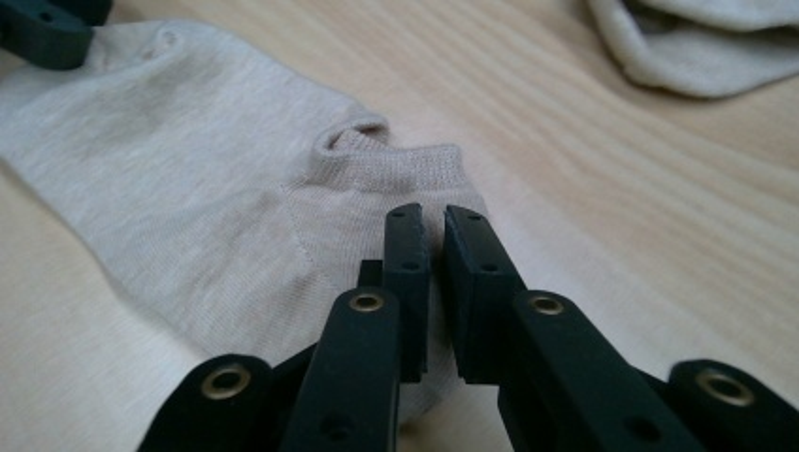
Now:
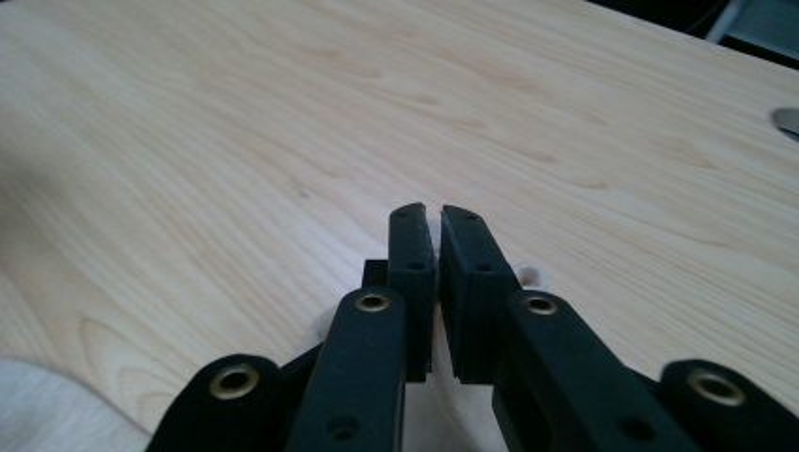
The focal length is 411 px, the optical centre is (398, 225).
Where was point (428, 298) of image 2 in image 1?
on the gripper
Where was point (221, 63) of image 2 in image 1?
out of view
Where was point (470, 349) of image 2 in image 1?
on the gripper
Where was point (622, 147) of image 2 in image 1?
out of view
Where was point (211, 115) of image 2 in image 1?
out of view
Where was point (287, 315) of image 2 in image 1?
[393, 52]
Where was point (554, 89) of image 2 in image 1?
out of view
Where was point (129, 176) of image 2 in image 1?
out of view
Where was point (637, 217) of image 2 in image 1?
out of view
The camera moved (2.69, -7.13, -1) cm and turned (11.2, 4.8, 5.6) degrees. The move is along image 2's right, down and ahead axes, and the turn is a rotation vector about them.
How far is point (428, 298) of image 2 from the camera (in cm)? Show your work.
Same point in image 1: it moves with the camera, so can't triangulate
Depth ≈ 7.7 cm
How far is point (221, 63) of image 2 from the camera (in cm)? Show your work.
Same point in image 1: out of view, so can't triangulate
Depth ≈ 29.4 cm
